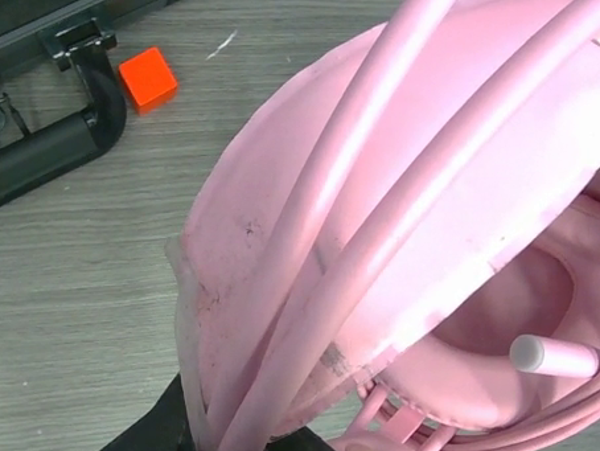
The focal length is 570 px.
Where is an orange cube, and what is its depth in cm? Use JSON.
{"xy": [150, 82], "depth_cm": 31.6}
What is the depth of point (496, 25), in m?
0.088
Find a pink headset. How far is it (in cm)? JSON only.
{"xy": [524, 151], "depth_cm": 8.4}
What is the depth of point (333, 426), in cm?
37.0
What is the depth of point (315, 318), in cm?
8.1
